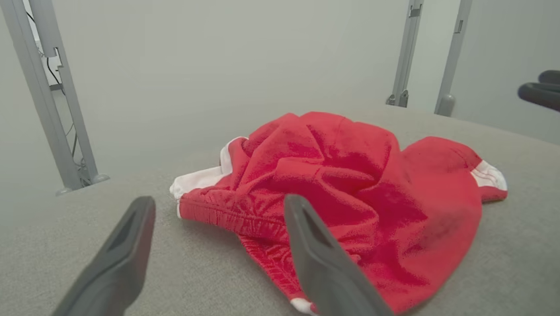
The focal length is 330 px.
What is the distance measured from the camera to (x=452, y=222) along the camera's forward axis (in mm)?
259

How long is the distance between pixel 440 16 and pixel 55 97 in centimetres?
102.6

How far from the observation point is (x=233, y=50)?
0.714 m

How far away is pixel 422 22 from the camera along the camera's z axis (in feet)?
3.454

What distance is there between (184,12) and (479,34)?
2.572ft

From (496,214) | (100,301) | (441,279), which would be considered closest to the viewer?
(100,301)

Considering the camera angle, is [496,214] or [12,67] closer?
[496,214]

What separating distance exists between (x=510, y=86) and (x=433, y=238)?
0.866 meters

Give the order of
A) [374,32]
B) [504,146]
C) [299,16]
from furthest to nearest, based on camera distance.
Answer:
[374,32] > [299,16] > [504,146]

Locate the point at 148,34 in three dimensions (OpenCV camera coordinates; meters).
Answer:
(-0.247, -0.235, 0.585)

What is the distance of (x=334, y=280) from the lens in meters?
0.076

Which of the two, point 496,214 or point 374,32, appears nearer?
point 496,214

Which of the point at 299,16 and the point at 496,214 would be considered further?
the point at 299,16

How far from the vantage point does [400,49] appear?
1.070m

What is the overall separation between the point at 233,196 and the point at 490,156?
0.339 m

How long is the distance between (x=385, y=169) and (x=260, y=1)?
1.905 feet

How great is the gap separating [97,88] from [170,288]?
48.8 centimetres

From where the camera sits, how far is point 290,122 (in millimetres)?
284

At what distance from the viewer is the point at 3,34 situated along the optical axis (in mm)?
432

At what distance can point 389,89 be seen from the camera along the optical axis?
111.5 centimetres

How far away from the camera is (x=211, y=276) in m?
0.231

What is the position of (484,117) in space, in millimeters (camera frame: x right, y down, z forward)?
(562, -112, 998)

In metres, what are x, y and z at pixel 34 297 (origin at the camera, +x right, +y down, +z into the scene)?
(-0.174, 0.101, 0.204)
